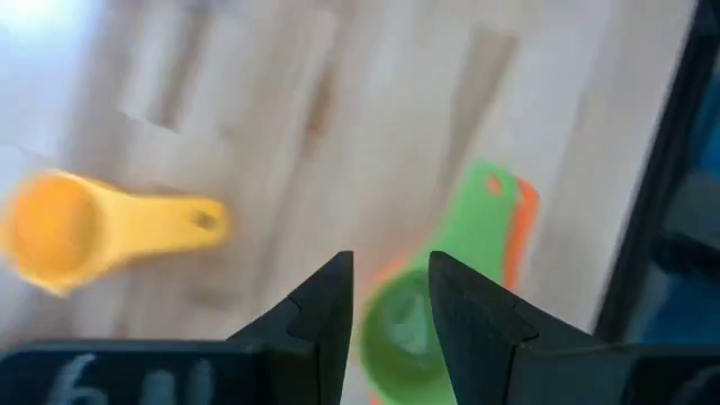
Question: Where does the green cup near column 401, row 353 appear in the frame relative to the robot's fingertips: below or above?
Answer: Below.

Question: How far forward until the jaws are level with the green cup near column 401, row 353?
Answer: Approximately 7.4 centimetres.

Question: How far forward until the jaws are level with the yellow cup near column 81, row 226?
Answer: Approximately 14.1 centimetres.

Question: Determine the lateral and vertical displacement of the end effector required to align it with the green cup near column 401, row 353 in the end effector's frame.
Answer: Right 1.2 centimetres; down 9.9 centimetres.

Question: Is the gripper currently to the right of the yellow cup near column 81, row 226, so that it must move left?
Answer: Yep.

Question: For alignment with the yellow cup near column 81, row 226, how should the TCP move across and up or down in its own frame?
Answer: Left 21.3 centimetres; down 4.7 centimetres.

